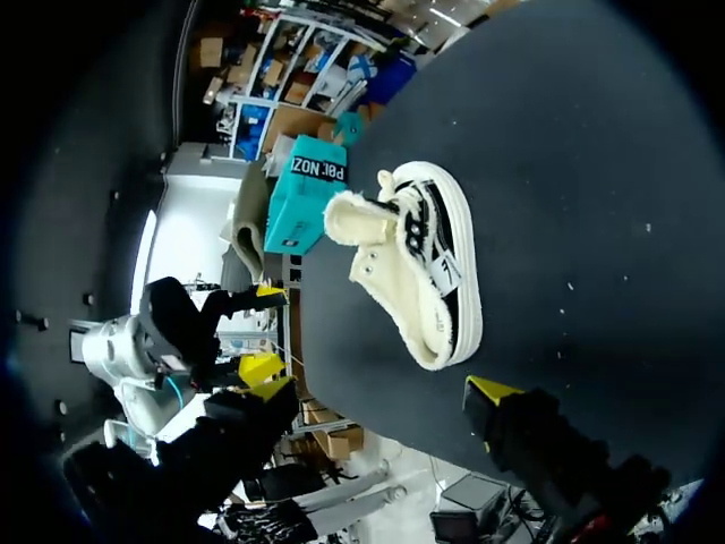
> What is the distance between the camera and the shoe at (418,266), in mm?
203mm
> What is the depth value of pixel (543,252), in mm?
180mm
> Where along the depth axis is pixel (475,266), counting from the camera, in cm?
23.0cm
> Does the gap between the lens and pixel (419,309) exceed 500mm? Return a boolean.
False
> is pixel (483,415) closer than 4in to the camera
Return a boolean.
True
